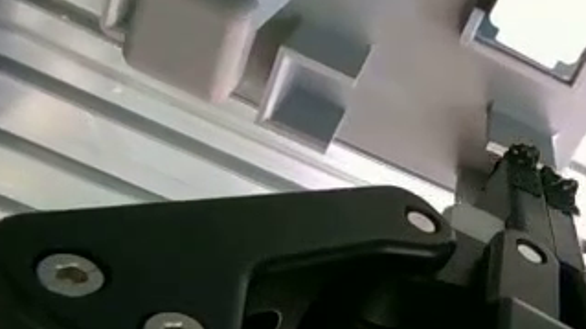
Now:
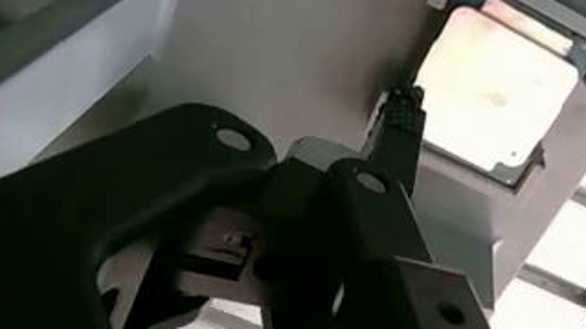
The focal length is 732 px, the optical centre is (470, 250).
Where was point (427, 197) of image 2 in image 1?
[503, 94]
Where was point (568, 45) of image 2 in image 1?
out of view
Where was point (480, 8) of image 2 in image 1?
out of view
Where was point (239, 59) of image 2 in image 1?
out of view
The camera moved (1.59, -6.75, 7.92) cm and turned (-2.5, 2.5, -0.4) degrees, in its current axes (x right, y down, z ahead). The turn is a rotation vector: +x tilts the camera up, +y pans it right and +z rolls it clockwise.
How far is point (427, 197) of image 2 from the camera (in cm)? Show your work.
Same point in image 1: (503, 94)
Lens distortion: small
Without the rotation = (503, 94) rotated by (2.5, -2.5, 0.4) degrees = (472, 61)
Disparity in y = 61 − 197 = -136 px
Pixels from centre = 61 − 250 = -189 px
Depth = (focal length × move down − pixels from centre × move ahead) / disparity = (732 × (-6.75) − (-189) × 7.92) / (-136) = (-4941 − (-1496.88)) / (-136) = -3444.12 / (-136) = 25.3 cm
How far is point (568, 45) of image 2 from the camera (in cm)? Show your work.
Same point in image 1: out of view, so can't triangulate
Depth ≈ 21.3 cm
